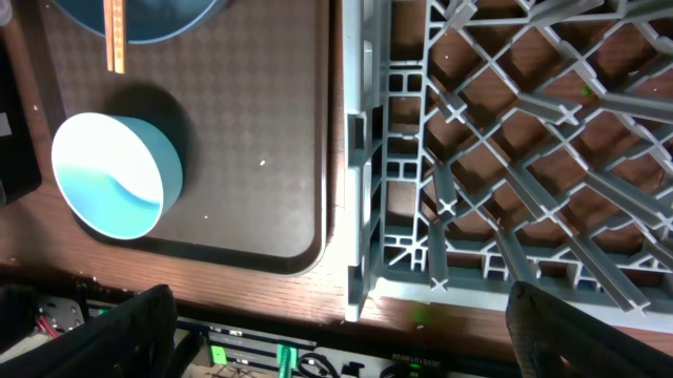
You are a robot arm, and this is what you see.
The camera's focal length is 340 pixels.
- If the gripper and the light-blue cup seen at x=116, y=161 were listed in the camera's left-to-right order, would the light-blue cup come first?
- Yes.
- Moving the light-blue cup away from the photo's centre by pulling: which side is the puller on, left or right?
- Left.
